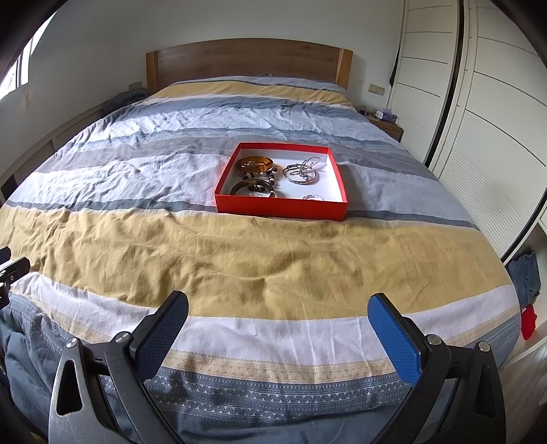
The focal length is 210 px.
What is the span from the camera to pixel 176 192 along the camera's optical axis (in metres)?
0.353

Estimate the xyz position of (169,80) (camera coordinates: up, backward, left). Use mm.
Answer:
(1390, -1345, 992)

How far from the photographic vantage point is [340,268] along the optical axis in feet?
0.857

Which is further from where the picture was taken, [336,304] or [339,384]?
[336,304]

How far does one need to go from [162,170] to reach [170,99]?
114.8 centimetres

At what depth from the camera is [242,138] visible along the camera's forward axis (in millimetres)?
551

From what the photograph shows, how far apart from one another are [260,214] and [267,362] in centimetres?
21.2

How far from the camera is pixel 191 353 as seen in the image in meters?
0.164

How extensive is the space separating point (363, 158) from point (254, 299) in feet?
1.555

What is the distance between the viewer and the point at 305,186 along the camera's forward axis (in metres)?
0.390

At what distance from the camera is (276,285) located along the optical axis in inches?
9.48

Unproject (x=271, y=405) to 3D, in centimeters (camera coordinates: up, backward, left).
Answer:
(-15.3, -14.0, 0.6)

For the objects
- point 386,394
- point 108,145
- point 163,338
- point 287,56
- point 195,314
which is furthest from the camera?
point 287,56

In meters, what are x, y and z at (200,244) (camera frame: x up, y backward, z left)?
(-0.016, -0.271, 0.105)

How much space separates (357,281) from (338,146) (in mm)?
445

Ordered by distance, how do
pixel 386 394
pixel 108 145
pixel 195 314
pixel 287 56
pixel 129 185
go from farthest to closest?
pixel 287 56
pixel 108 145
pixel 129 185
pixel 195 314
pixel 386 394

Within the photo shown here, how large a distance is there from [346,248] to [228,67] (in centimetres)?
184.7

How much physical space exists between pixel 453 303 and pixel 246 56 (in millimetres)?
1978

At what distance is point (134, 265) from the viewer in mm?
228

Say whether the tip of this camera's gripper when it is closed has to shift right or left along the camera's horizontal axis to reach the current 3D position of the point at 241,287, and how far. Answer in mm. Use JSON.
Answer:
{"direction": "left", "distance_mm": 44}

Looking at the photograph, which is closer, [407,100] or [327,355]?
[327,355]

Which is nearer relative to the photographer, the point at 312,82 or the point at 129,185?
the point at 129,185

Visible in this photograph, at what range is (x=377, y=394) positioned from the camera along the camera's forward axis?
0.465 feet

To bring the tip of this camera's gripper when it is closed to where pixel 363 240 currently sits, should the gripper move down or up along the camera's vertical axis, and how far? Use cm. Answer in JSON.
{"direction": "up", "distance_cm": 2.5}

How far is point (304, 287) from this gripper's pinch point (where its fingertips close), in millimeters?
118

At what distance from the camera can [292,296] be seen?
23.1cm

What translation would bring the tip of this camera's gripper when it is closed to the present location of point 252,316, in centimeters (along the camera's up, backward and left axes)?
(-5.2, -8.1, 2.9)
